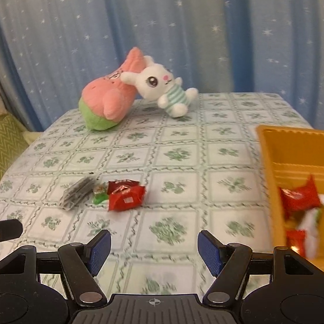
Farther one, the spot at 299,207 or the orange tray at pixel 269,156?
The orange tray at pixel 269,156.
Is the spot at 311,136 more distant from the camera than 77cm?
No.
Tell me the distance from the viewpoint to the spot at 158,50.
75.8cm.
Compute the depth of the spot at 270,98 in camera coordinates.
62.2cm.
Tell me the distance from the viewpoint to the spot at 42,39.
87.8cm.
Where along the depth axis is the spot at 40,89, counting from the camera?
111.4cm.
